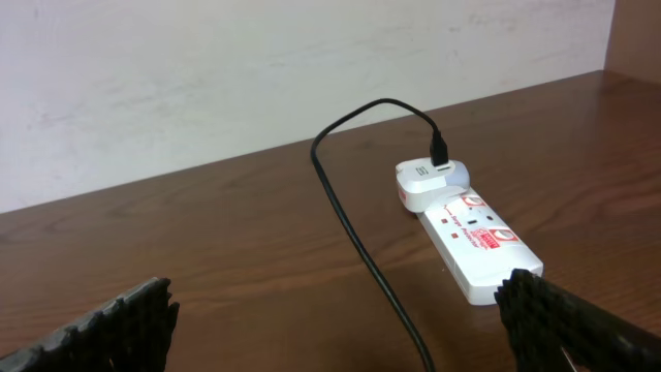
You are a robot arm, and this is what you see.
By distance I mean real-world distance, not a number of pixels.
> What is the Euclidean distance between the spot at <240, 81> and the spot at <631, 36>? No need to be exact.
I'd say 65 cm.
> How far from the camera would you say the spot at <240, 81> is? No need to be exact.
Looks like 56 cm.
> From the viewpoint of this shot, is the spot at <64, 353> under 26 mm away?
no
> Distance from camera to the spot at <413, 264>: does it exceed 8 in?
yes
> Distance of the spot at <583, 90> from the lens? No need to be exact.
I'd say 55 cm.
